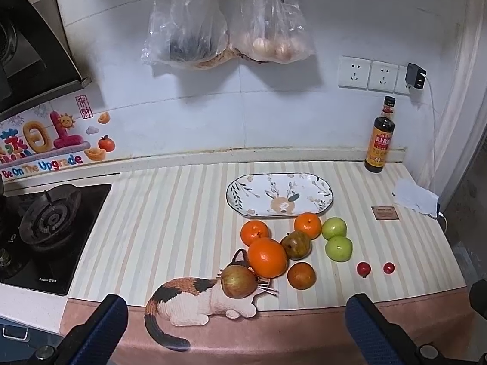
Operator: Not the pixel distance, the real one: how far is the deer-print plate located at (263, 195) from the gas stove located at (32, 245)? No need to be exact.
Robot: Close to 75 cm.
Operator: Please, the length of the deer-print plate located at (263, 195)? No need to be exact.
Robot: It's about 29 cm long.
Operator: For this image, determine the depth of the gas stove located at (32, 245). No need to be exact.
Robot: Approximately 66 cm.
